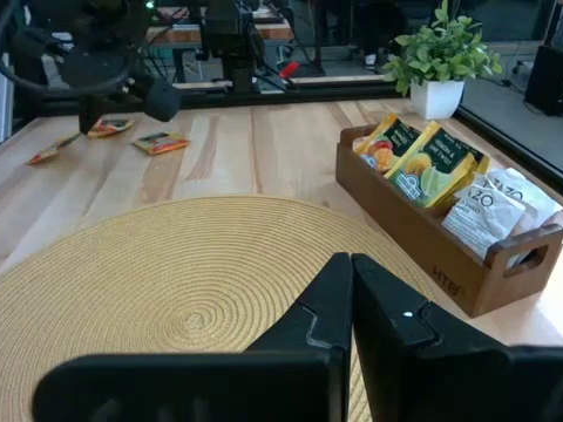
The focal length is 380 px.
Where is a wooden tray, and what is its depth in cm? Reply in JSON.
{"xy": [485, 285], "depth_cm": 27.7}
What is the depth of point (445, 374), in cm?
4.5
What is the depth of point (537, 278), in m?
0.30
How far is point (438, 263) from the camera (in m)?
0.32
